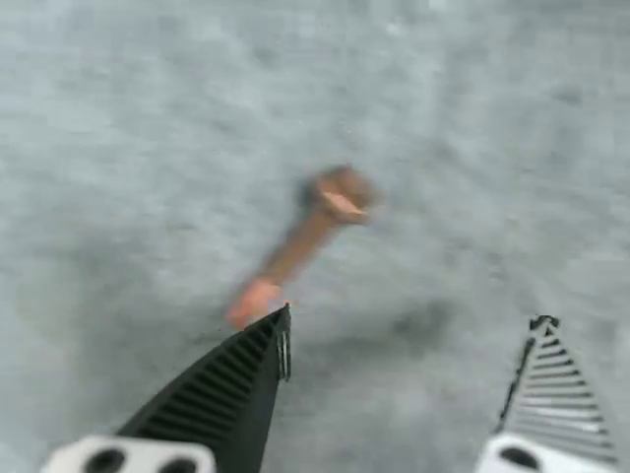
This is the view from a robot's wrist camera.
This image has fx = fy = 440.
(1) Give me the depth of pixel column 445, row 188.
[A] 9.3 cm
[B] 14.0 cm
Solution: [B]
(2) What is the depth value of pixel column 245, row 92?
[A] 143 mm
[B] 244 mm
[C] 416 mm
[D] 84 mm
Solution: [A]
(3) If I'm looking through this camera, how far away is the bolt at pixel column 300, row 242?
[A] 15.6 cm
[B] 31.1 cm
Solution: [A]
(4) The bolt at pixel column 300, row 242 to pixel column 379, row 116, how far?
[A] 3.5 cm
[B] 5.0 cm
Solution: [B]
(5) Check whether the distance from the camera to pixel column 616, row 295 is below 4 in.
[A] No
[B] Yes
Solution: [A]
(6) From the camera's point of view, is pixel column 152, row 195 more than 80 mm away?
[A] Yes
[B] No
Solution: [A]
